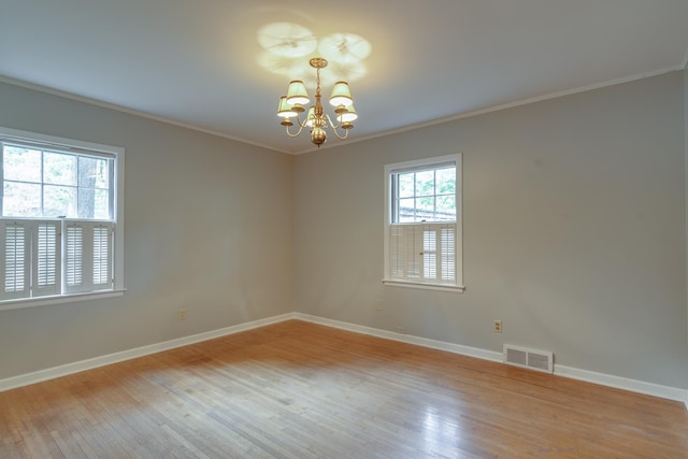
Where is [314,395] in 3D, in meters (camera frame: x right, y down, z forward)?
(-0.24, 1.36, 2.91)

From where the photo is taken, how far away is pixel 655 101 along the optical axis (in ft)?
9.51

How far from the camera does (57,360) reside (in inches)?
129

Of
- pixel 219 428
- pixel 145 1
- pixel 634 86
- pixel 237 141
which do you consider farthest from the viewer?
pixel 237 141

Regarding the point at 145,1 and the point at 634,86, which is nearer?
the point at 145,1

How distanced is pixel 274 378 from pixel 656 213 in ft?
11.5

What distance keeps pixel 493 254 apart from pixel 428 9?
2492 mm

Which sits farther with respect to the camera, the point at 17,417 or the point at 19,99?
the point at 19,99

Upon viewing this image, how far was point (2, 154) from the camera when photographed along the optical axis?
3.03m

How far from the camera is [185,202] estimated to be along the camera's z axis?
4.27 metres

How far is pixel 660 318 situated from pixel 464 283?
1.60 meters

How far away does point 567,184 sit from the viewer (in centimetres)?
328

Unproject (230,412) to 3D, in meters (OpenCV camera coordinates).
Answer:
(-0.84, 1.35, 2.62)

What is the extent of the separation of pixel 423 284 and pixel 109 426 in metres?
3.19

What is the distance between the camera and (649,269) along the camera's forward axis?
2.90 metres

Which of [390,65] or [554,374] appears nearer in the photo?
[390,65]

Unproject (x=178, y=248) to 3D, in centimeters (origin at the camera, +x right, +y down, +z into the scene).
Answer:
(-195, 23, 420)

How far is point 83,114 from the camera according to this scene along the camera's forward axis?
3.46 m

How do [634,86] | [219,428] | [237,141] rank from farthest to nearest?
[237,141] → [634,86] → [219,428]

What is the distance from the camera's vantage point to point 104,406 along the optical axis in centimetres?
270

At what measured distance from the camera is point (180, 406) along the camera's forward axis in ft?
8.89

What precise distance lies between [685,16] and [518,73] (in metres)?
0.99

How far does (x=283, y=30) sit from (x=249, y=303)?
366cm
